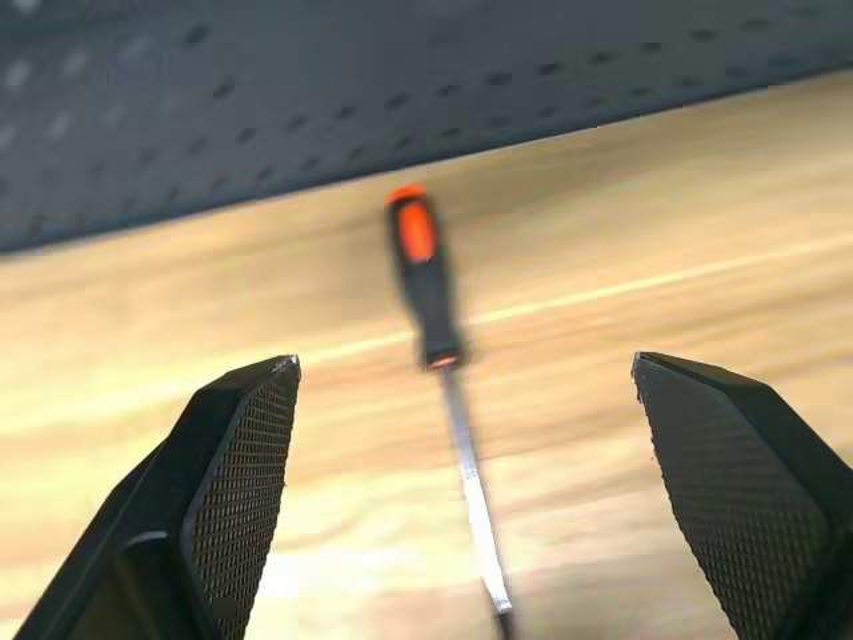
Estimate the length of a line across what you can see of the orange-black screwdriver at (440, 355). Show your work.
Actual size ≈ 16.7 cm
Opposite edges: (407, 187), (488, 593)
Size in pixels = sqrt((488 - 407)^2 + (593 - 187)^2) = 414 px
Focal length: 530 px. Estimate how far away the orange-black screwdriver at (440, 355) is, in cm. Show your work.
Distance = focal length * actual size / size in pixels = 530 * 16.7 / 414 = 21.4 cm
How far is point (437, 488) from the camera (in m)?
0.19
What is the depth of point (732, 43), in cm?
23.7
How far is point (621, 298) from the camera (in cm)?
22.1
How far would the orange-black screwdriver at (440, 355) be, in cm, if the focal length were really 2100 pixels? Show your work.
Distance = focal length * actual size / size in pixels = 2100 * 16.7 / 414 = 84.7 cm
